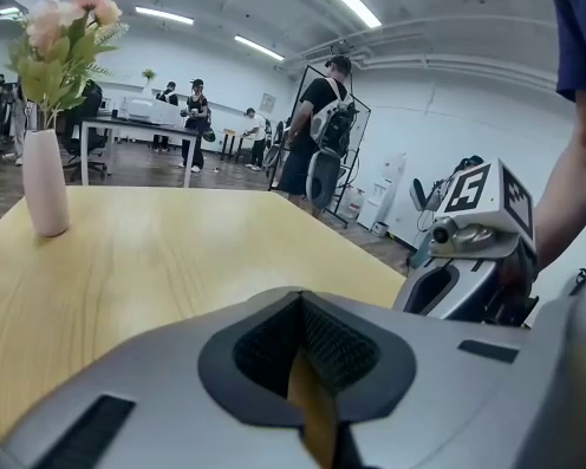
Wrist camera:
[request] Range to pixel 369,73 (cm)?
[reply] about 251.4 cm
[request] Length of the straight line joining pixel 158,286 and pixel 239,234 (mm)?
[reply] about 147 mm
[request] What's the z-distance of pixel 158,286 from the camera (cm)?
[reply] about 15.7 cm
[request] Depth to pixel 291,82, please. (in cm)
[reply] about 425.4 cm
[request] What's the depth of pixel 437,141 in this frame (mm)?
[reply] about 1931 mm
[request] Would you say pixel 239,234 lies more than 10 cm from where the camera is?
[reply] yes
